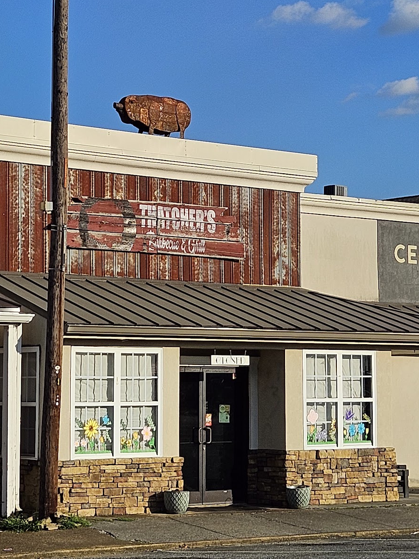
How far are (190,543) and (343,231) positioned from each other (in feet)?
33.6

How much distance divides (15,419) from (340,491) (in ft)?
21.0

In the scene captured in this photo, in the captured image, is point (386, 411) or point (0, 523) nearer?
point (0, 523)

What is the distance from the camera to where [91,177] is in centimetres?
2081

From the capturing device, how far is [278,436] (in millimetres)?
20309

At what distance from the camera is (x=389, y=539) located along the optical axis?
55.1 ft

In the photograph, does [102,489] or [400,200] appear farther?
[400,200]

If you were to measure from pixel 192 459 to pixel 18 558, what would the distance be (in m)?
6.15

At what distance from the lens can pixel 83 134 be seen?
2060 centimetres

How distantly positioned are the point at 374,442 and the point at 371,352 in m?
1.58

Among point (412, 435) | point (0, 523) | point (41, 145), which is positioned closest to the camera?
point (0, 523)

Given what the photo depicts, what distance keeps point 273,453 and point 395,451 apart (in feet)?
14.9

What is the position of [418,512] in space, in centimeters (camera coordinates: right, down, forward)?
(342, 381, 1970)

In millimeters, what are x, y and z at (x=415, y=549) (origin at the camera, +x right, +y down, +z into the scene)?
(2634, 3451, 15393)

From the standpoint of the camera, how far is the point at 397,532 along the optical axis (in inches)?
691

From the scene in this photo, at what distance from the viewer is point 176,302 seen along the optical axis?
19960 millimetres

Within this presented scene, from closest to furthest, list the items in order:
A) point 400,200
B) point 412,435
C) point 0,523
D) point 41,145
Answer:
point 0,523, point 41,145, point 412,435, point 400,200

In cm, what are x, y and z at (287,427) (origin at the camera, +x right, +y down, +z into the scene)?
(131, 250, 2021)

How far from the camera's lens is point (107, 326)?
1752 cm

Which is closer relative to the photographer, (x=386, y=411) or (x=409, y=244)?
(x=386, y=411)

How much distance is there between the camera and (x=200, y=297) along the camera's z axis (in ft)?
67.9

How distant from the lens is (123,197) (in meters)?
21.1

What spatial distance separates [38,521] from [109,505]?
188cm
